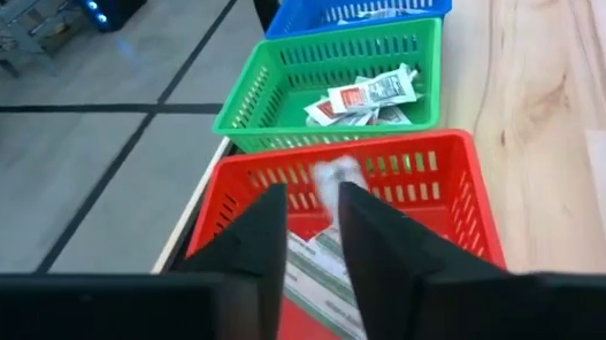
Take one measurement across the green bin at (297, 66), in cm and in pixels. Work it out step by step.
True span ≈ 15.2 cm
Opposite edges: (226, 100), (440, 72)
Span in the image = √((440 − 226)² + (100 − 72)²) = 216 px
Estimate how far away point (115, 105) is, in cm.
229.3
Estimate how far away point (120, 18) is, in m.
3.227
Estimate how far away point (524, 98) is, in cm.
26.2
